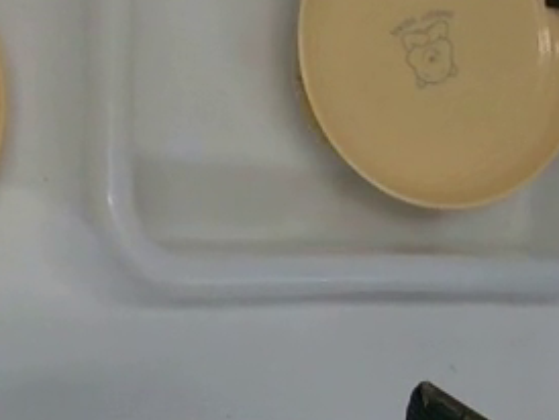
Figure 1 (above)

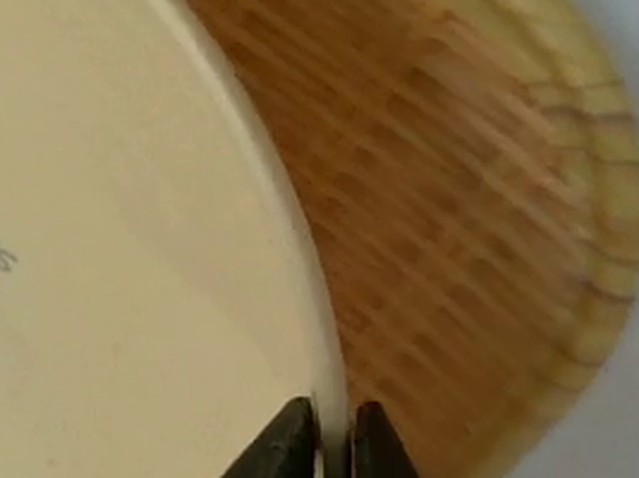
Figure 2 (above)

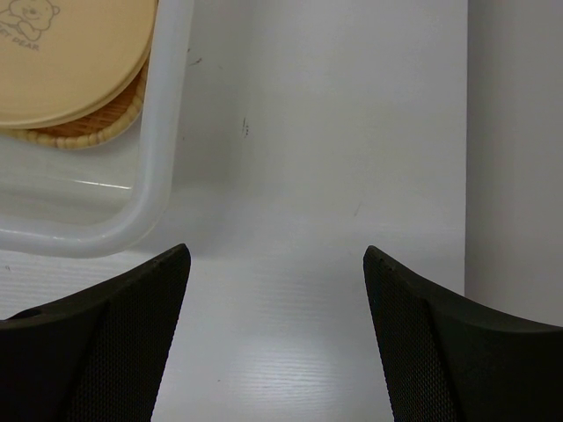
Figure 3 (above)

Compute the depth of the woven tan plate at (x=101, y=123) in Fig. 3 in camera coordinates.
Maybe 27.7 cm.

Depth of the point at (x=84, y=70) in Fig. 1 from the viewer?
About 45.8 cm from the camera.

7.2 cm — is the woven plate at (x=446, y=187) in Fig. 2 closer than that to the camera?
no

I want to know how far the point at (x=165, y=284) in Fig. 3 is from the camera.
Maybe 12.1 cm.

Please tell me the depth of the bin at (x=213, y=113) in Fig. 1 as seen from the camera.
Around 49.5 cm.

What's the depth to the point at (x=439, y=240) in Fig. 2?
Depth: 18.4 cm.

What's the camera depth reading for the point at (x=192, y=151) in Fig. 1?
I'd say 48.6 cm.

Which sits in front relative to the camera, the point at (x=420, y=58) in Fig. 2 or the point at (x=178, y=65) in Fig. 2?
Closer: the point at (x=178, y=65) in Fig. 2

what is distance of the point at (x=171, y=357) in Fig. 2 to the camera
Somewhere near 16.8 cm.

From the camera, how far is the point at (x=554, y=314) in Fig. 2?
Approximately 18.2 cm.

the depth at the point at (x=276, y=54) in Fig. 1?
It's roughly 52.2 cm from the lens.

